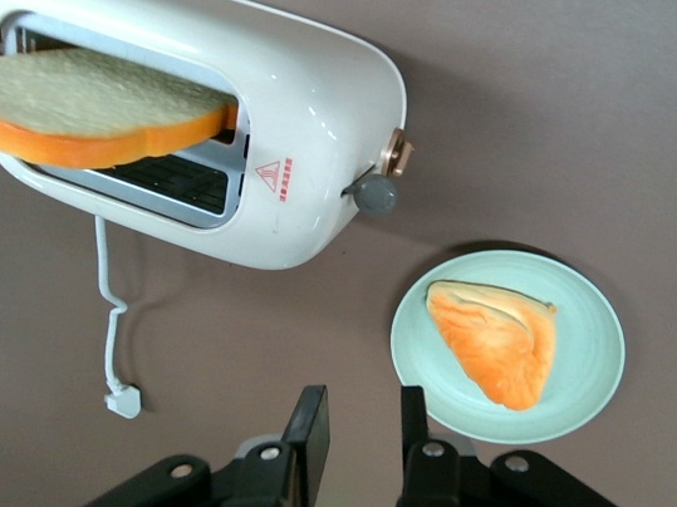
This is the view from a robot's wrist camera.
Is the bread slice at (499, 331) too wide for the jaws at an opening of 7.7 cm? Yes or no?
yes
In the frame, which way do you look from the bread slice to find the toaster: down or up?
up
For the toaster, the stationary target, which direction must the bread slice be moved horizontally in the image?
left
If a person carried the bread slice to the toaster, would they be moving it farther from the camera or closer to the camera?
closer
